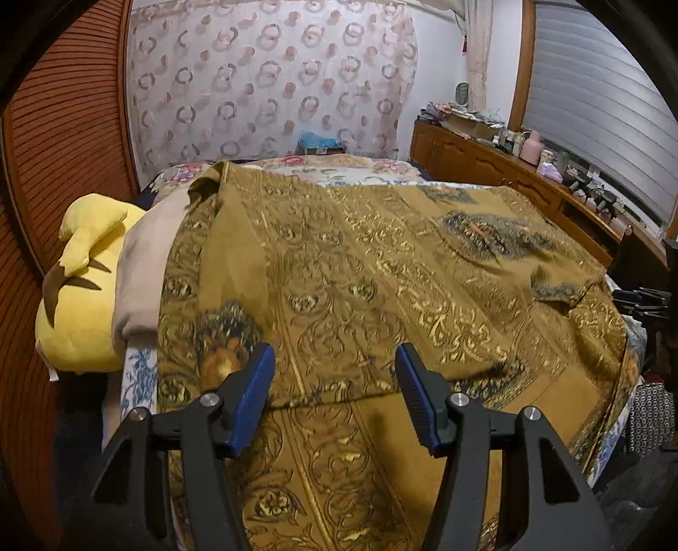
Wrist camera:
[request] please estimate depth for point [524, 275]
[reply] Estimated at 0.194m.
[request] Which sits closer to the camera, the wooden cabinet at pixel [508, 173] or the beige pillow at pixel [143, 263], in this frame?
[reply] That's the beige pillow.
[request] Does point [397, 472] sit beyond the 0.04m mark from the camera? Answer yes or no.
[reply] Yes.
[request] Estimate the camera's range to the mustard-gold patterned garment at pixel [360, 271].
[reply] It's 0.204m away.
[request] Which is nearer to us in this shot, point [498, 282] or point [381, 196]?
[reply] Should be point [498, 282].
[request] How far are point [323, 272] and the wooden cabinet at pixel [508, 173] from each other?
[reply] Approximately 1.566m.
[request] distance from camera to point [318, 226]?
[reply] Somewhere near 0.235m.
